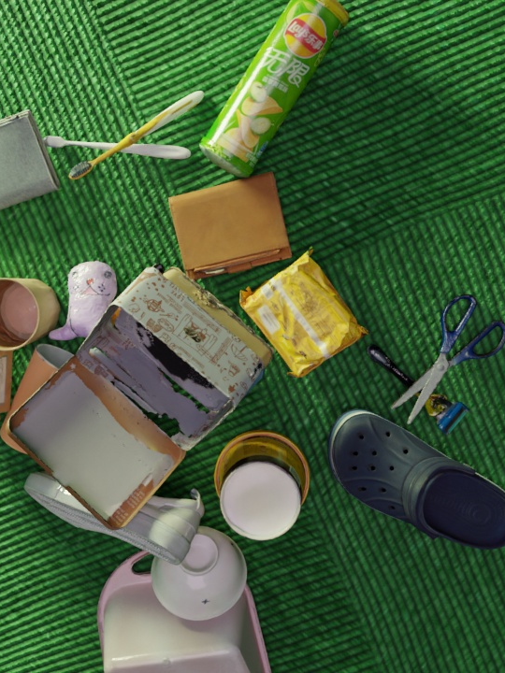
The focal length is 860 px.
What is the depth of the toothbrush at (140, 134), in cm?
102.7
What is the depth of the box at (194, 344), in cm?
102.3
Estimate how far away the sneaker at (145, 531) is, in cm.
103.6
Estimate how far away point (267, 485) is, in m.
0.962
